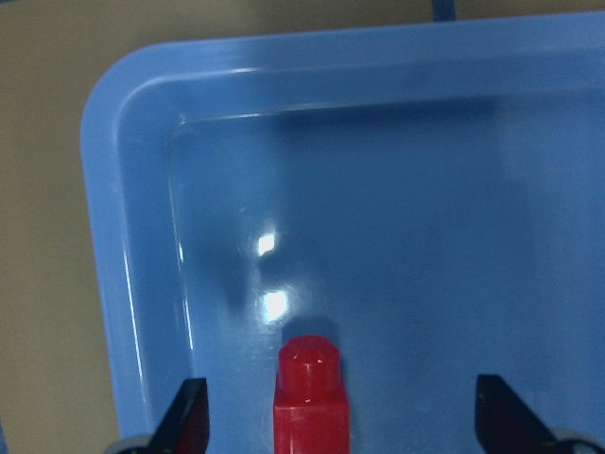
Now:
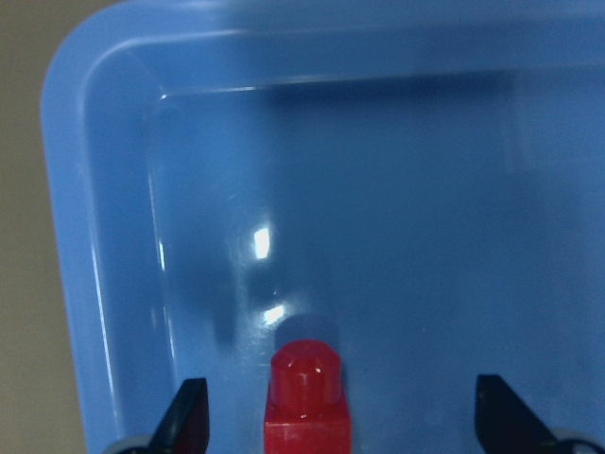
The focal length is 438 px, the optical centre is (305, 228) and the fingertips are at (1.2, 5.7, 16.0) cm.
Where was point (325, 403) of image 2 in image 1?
[326, 389]
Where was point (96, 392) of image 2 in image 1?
[128, 380]
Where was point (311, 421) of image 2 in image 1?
[314, 405]
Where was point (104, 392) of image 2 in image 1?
[134, 380]
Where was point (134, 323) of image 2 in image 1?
[160, 320]
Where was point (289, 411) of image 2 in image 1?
[295, 397]
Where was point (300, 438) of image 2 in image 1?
[305, 419]
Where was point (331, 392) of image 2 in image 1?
[331, 380]
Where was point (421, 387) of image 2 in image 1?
[412, 377]
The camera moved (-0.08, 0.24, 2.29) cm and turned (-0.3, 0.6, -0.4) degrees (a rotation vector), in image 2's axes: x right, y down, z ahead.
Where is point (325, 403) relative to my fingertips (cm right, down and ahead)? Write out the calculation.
Same point in image 1: (326, 389)
Lens distortion: small
With the camera's turn undone = (326, 389) rotated by (0.3, -0.6, 0.4) degrees = (320, 386)
Disparity in y = 386 - 403 = -17 px
Pixels from centre = 386 - 228 = 158 px
Depth = (focal length * move down - pixels from centre * move ahead) / disparity = (438 * 0.24 - 158 * 2.29) / (-17) = (105.12 - 361.82) / (-17) = -256.7 / (-17) = 15.1 cm
Right of the camera = (x - centre x) * depth / focal length = (325 - 305) * 15.1 / 438 = 0.7 cm
Down from the camera = (y - centre y) * depth / focal length = (403 - 228) * 15.1 / 438 = 6.0 cm
From the fingertips = (right, down, depth) - fingertips = (0.7, 6.0, 15.1) - (1.2, 5.7, 16.0) = (-0.5, 0.3, -0.9) cm
Between the fingers? yes
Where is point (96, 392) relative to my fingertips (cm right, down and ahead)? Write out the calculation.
Same point in image 1: (128, 380)
Lens distortion: small
With the camera's turn undone = (128, 380) rotated by (0.3, -0.6, 0.4) degrees = (122, 377)
Disparity in x = 122 - 96 = 26 px
Pixels from centre = 122 - 305 = -183 px
Depth = (focal length * move right - pixels from centre * move ahead) / disparity = (438 * (-0.08) - (-183) * 2.29) / 26 = (-35.04 - (-419.07)) / 26 = 384.03 / 26 = 14.8 cm
Right of the camera = (x - centre x) * depth / focal length = (96 - 305) * 14.8 / 438 = -7.1 cm
Down from the camera = (y - centre y) * depth / focal length = (392 - 228) * 14.8 / 438 = 5.5 cm
From the fingertips = (right, down, depth) - fingertips = (-7.1, 5.5, 14.8) - (1.2, 5.7, 16.0) = (-8.3, -0.2, -1.2) cm
Between the fingers? no
